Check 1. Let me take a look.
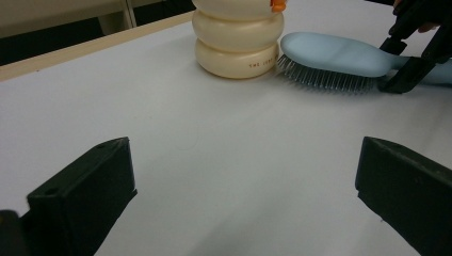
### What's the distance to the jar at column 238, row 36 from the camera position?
23.1cm

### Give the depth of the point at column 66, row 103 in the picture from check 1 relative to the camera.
24.1cm

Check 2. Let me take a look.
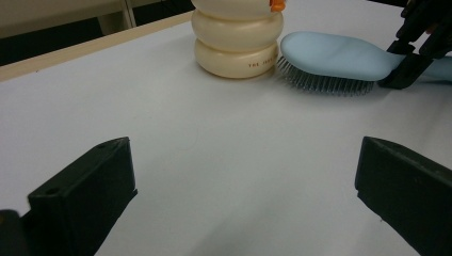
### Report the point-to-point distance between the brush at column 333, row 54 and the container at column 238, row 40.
9.9cm

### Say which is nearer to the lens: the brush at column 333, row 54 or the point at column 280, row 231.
the point at column 280, row 231

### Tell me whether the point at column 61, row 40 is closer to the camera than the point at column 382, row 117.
no

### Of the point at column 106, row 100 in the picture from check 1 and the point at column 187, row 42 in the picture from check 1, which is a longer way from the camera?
the point at column 187, row 42 in the picture from check 1

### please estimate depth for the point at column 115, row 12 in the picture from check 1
159.9cm

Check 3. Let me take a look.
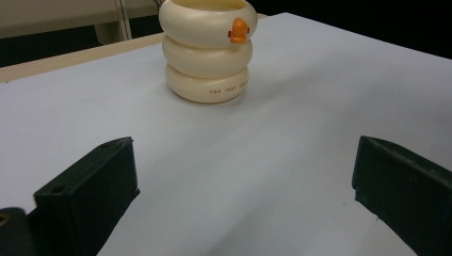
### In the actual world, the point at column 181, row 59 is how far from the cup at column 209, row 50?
3.1cm

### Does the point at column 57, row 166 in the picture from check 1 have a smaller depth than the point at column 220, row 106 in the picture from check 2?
yes

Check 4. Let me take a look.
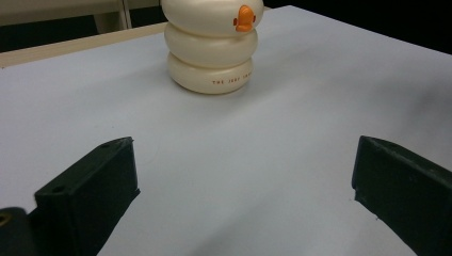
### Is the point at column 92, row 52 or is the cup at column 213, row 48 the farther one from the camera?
the point at column 92, row 52

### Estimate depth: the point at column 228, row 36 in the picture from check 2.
23.2cm

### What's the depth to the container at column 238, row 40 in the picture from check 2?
23.3cm

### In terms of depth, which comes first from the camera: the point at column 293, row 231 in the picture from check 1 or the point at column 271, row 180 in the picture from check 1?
the point at column 293, row 231 in the picture from check 1

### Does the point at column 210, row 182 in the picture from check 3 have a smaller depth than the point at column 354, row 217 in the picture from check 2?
no

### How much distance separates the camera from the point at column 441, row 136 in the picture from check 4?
24.5cm

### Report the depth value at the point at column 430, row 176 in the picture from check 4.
6.4cm

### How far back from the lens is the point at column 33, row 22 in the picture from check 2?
130.5cm

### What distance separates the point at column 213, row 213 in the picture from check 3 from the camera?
17.3cm

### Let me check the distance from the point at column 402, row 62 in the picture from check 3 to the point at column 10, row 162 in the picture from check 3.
54.3cm

